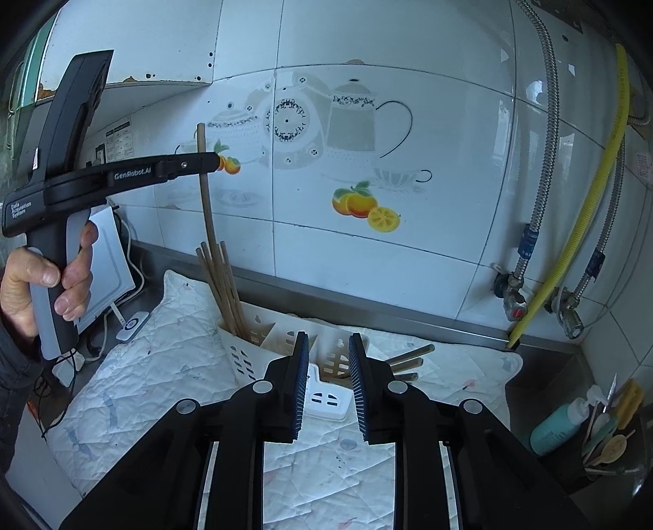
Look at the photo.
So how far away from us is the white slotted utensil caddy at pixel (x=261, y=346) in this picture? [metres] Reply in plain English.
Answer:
From the look of it, the white slotted utensil caddy at pixel (x=261, y=346) is 0.303m from the camera.
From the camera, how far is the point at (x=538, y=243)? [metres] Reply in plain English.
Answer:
Measured from the camera, the point at (x=538, y=243) is 0.266m away.
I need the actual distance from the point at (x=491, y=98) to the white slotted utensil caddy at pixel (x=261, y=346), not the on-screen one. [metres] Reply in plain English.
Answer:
Straight-line distance, the point at (x=491, y=98) to the white slotted utensil caddy at pixel (x=261, y=346): 0.440m.
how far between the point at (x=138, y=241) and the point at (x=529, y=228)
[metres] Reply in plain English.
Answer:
The distance of the point at (x=138, y=241) from the point at (x=529, y=228) is about 0.859m.
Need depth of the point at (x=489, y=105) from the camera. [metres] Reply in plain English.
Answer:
The photo places the point at (x=489, y=105) at a depth of 0.210m.
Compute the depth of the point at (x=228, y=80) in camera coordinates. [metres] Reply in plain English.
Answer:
The depth of the point at (x=228, y=80) is 0.288m.
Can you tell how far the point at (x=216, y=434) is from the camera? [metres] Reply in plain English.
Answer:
Measured from the camera, the point at (x=216, y=434) is 0.064m away.
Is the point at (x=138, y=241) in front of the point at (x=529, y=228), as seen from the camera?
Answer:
No
